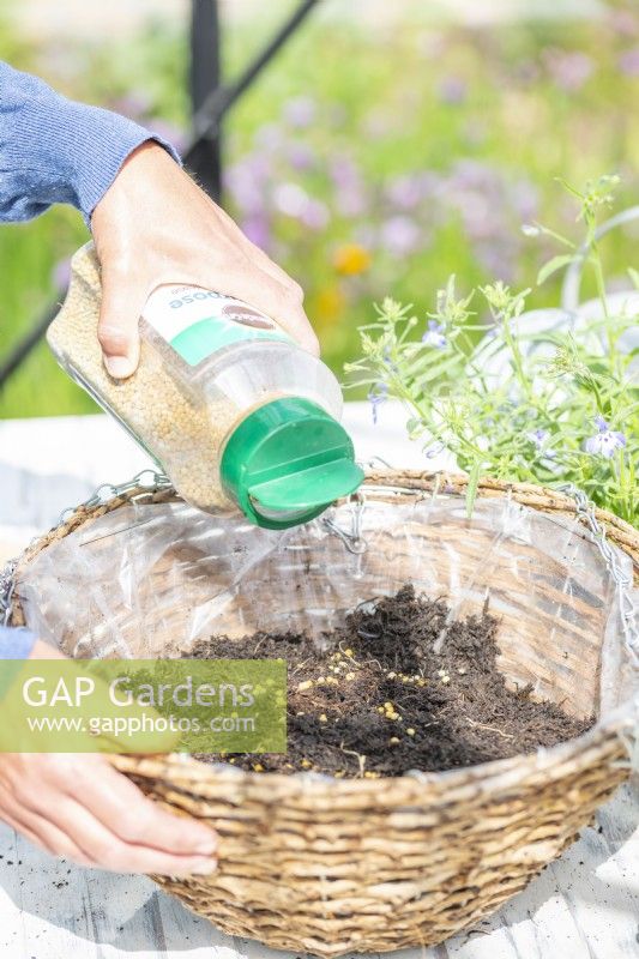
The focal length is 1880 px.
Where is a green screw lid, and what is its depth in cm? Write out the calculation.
Position in the image: (288, 463)
Edges: (224, 487), (350, 439)
Size in the image = √((350 - 224)² + (487 - 439)²) = 135 px
Actual size ≈ 7.2 cm
Depth = focal length · actual size / size in the image = 1880 · 7.2 / 135 = 100.3 cm
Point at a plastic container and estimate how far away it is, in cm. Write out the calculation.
Position in the image: (217, 400)
Edges: (68, 293), (351, 492)
Size in the image = √((351 - 68)² + (492 - 293)²) = 346 px
Actual size ≈ 18.9 cm
Depth = focal length · actual size / size in the image = 1880 · 18.9 / 346 = 102.7 cm
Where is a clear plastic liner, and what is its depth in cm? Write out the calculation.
Position in the image: (329, 577)
Edges: (22, 572), (616, 601)
Size in the image = √((616 - 22)² + (601 - 572)²) = 595 px
Actual size ≈ 36.8 cm
Depth = focal length · actual size / size in the image = 1880 · 36.8 / 595 = 116.3 cm
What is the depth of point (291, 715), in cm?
110.6
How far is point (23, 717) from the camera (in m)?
0.898
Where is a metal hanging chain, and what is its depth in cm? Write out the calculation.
Position in the image: (610, 565)
Edges: (572, 483), (637, 665)
Size in the image = √((637 - 572)² + (665 - 483)²) = 193 px
Actual size ≈ 10.9 cm
Depth = focal length · actual size / size in the image = 1880 · 10.9 / 193 = 106.2 cm
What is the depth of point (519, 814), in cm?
88.8
